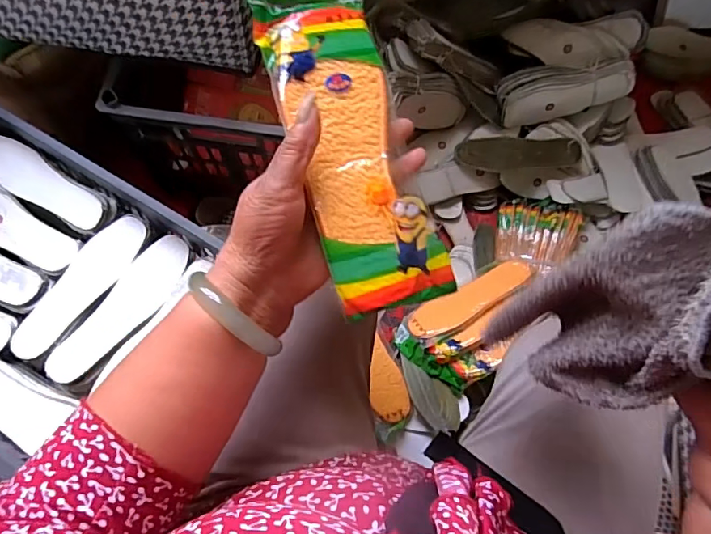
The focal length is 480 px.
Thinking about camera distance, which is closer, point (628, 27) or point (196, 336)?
point (196, 336)

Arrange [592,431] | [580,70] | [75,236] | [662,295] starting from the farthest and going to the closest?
[580,70] → [75,236] → [592,431] → [662,295]

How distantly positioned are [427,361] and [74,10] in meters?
0.684

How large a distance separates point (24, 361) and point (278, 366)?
42.1 cm

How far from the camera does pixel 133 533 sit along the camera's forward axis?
27.0cm

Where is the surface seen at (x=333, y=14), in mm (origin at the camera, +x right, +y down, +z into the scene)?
(-15, -170, 329)

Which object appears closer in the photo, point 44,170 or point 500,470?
point 500,470

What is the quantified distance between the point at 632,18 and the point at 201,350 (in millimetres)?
993

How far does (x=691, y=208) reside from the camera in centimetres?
21.8

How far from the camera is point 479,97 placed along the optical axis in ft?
2.962

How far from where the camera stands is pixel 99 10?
61.2cm

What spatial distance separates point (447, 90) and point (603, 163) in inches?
13.47

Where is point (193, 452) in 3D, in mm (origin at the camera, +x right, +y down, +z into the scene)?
(-99, 114, 292)

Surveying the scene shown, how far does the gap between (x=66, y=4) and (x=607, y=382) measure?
71.7 cm

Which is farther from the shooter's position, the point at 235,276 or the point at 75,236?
the point at 75,236

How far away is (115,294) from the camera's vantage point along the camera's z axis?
632 millimetres

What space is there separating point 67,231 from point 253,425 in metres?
0.469

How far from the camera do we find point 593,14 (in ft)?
3.105

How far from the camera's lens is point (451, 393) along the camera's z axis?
0.764 metres

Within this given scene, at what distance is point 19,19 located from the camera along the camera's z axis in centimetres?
63.9

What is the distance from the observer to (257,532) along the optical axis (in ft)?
0.741

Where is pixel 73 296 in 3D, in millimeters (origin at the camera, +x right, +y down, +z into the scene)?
(-375, 40, 635)

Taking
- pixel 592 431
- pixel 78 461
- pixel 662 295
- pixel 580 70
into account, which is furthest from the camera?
pixel 580 70
